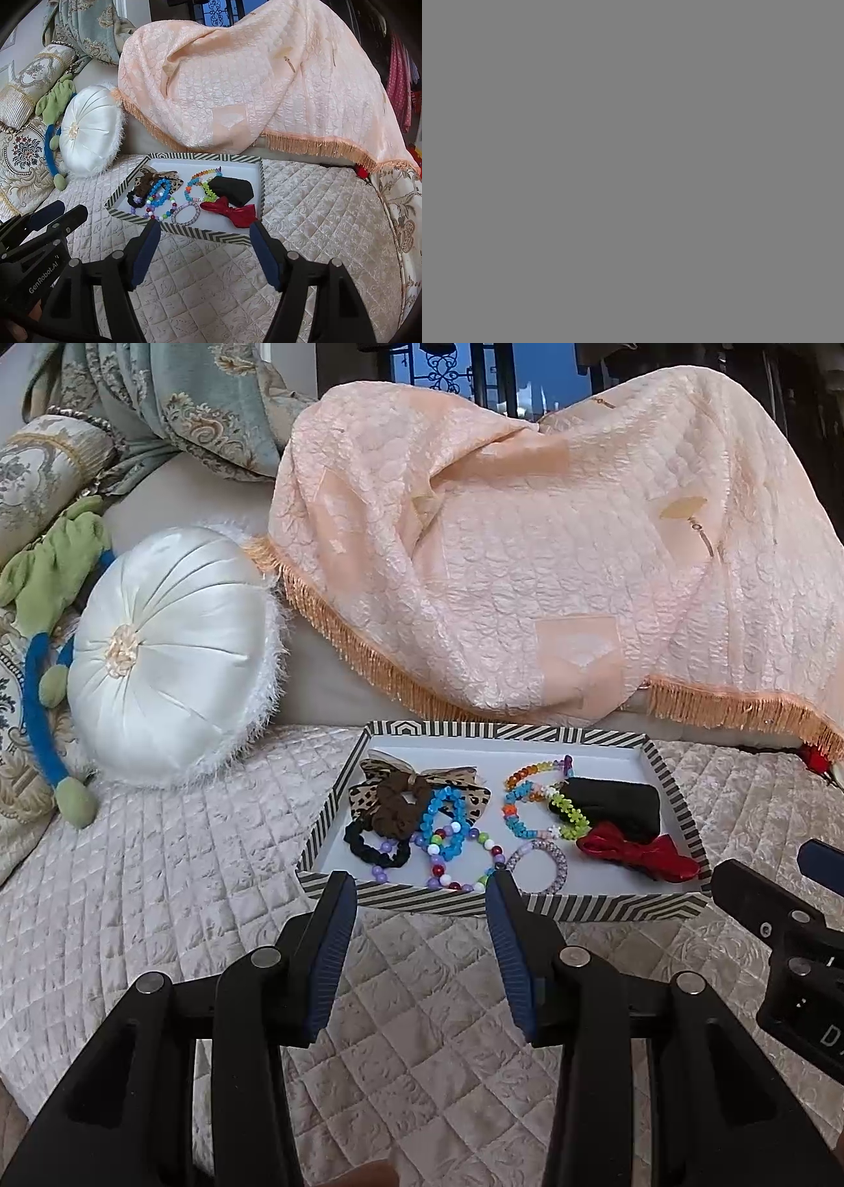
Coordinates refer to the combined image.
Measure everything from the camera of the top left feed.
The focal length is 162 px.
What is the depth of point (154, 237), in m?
0.100
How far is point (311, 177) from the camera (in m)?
0.354
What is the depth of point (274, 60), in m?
0.321
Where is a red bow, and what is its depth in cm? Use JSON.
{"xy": [231, 211], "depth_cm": 28.4}
